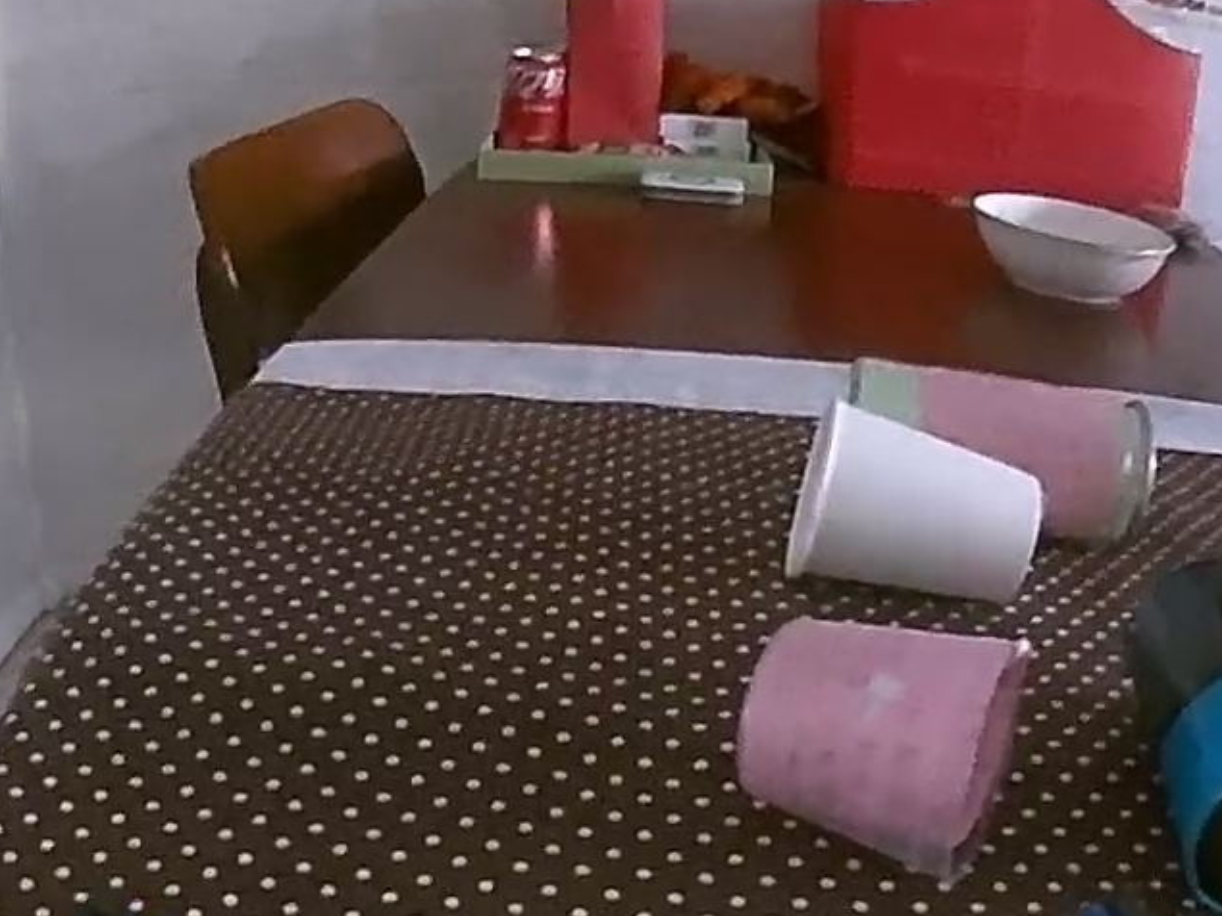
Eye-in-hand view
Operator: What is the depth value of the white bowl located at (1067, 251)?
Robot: About 84.0 cm.
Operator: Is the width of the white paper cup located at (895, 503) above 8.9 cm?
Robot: No.
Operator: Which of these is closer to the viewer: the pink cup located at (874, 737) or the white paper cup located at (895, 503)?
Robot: The pink cup.
